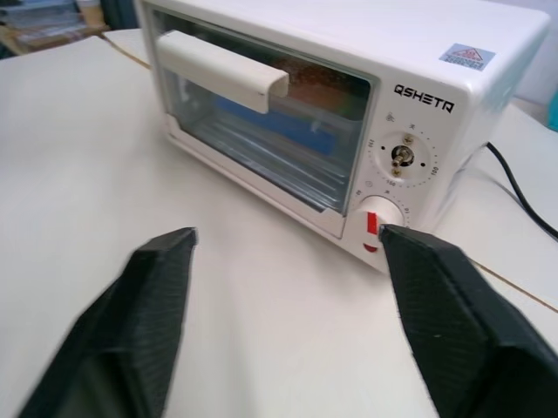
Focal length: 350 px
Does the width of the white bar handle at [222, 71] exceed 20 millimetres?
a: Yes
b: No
a
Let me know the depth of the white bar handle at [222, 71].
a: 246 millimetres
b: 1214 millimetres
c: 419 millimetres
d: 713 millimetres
a
